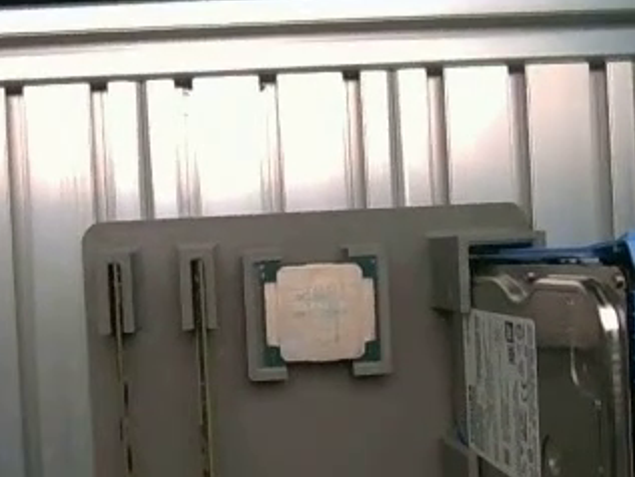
* **range to the grey moulded holder tray at <381, 447>:** 368 mm.
* **the surface at <541, 119> distance from the surface at <525, 399>:** 158 mm.
* **the surface at <541, 119> depth estimate:** 393 mm.
* **the surface at <431, 27> depth value:** 387 mm.
